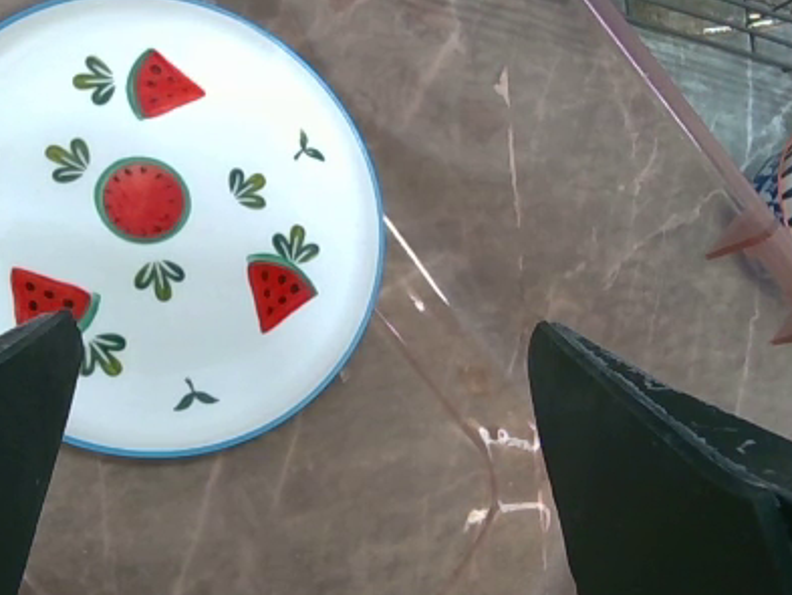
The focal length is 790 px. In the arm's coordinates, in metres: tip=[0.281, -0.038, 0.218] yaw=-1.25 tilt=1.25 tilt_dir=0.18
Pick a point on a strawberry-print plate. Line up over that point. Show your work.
Strawberry-print plate: at (125, 162)
Going straight down, the gripper lands at: (128, 430)
Offset right in the picture ≈ -0.012 m
Offset up in the picture ≈ 0.115 m
Picture right, in the arm's axes = (cos(yaw), sin(yaw)) = (cos(-1.25), sin(-1.25)) = (0.315, -0.949)
Picture up, in the arm's axes = (-sin(yaw), cos(yaw)) = (0.949, 0.315)
Move = offset right · picture right + offset up · picture up = -0.012 · (0.315, -0.949) + 0.115 · (0.949, 0.315) = (0.105, 0.048) m
Target = tip + move = (0.281, -0.038) + (0.105, 0.048) = (0.386, 0.010) m
Distance to move = √(0.105² + 0.048²) = 0.115 m
Lined up already (within 0.02 m)? 0.115 ≥ 0.02, so no
